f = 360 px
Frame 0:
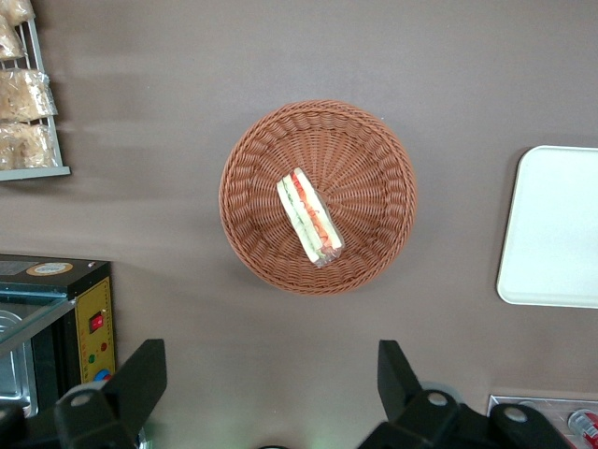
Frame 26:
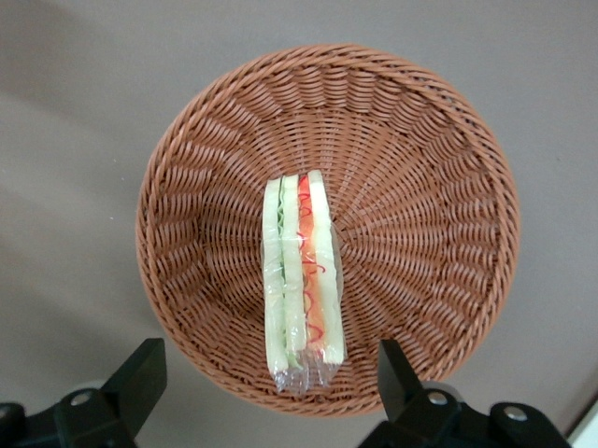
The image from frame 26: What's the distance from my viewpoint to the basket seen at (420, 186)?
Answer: About 0.303 metres.
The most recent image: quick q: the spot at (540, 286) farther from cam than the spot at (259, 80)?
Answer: Yes.
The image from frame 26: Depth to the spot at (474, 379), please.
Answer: That's 0.356 metres.
